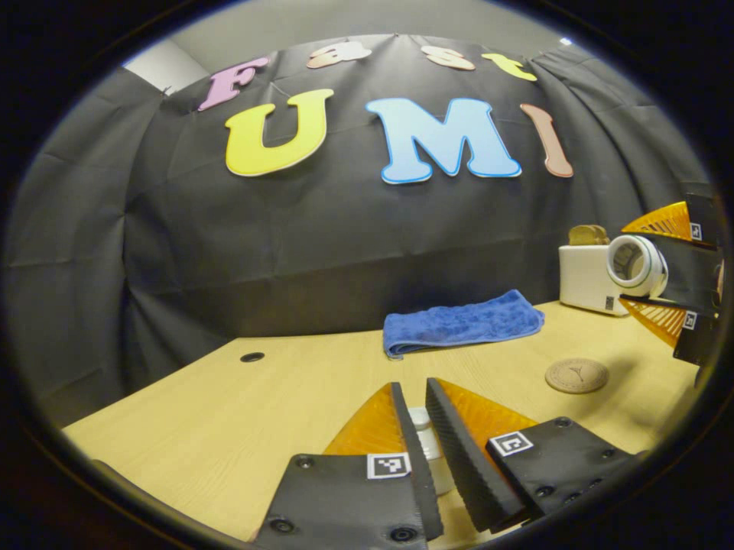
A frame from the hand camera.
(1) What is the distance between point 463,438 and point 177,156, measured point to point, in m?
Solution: About 1.013 m, straight-line.
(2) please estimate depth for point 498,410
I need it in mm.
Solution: I'd estimate 87 mm.
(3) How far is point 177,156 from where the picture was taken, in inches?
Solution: Roughly 21.7 in from the viewpoint.
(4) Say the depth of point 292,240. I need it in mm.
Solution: I'd estimate 569 mm.
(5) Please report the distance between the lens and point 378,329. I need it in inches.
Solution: The depth is 23.4 in.
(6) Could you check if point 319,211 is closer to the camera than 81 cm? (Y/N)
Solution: Y
